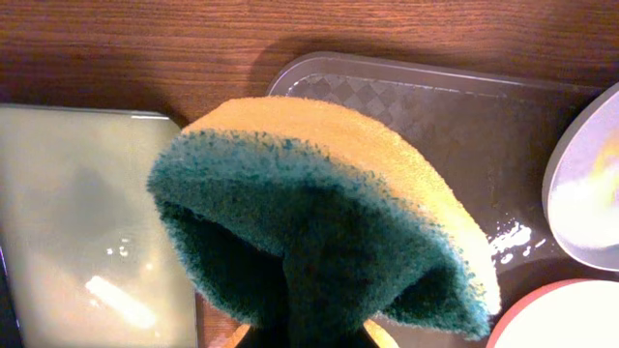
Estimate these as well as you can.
(1) Guess how far point (489,218) is from the lens.
[A] 41.8 in [B] 11.1 in [C] 5.7 in [D] 21.5 in
Solution: B
(2) Say the depth of point (29,317).
[A] 24.6 in [B] 109.1 in [C] 51.8 in [D] 11.7 in
Solution: D
(3) What's the range from the camera to point (221,76)?
[A] 9.6 in [B] 15.6 in
Solution: A
(4) What depth would a depth sensor at the camera report for point (479,155)?
[A] 10.4 in [B] 4.1 in [C] 6.5 in [D] 2.6 in
Solution: A
